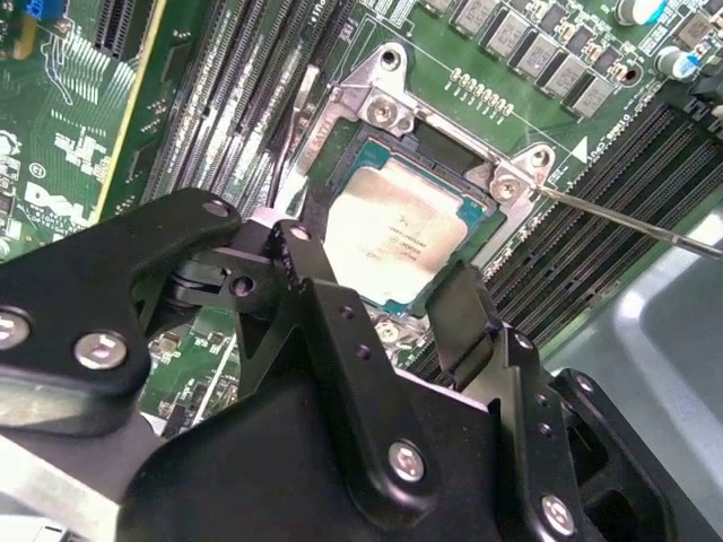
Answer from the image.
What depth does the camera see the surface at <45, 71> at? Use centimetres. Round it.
13 cm.
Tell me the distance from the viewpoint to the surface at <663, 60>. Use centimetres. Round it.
12 cm.
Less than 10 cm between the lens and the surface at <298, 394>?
Yes.
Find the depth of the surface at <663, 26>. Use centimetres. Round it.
12 cm.
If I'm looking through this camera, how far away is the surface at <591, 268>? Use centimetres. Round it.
16 cm.
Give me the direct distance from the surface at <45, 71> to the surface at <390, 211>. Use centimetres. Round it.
11 cm.
